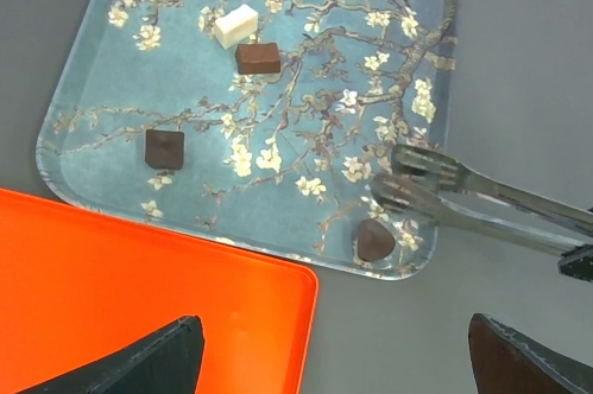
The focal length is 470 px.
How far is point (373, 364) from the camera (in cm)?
36.4
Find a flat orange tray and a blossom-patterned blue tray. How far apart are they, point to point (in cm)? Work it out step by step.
Flat orange tray: pixel (125, 290), depth ~ 32.5 cm
Blossom-patterned blue tray: pixel (303, 113), depth ~ 39.3 cm
Difference across the image ~ 19.0 cm
Depth difference = 39.3 - 32.5 = 6.8 cm
Total distance = sqrt(difference across the image**2 + depth difference**2) = sqrt(19.0**2 + 6.8**2) = 20.2 cm
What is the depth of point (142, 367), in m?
0.104
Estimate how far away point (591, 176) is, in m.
0.471
